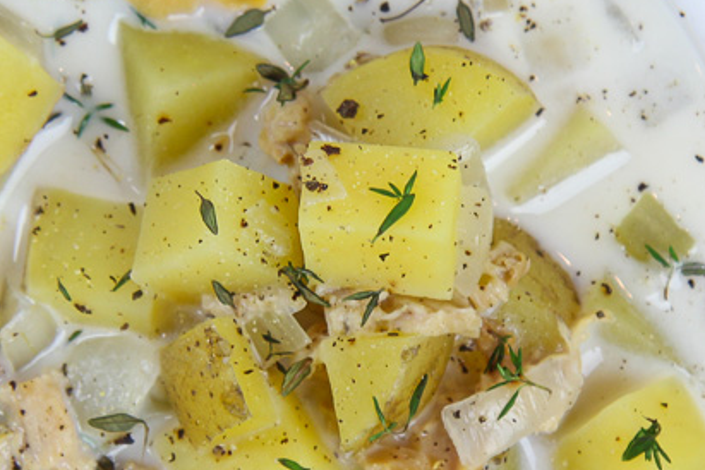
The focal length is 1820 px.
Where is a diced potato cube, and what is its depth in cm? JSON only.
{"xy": [421, 102], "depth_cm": 21.0}
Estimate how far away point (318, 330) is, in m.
0.217
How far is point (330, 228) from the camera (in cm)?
20.1
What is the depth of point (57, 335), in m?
0.220
